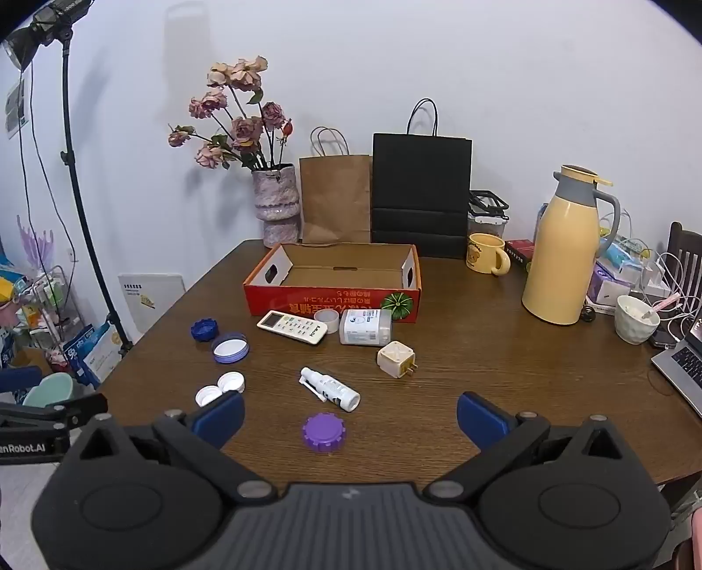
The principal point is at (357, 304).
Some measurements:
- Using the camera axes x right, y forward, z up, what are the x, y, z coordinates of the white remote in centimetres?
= [-8.3, 55.0, -2.1]
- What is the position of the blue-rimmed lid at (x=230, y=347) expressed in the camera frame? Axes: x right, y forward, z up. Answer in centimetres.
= [-21.1, 53.7, -5.3]
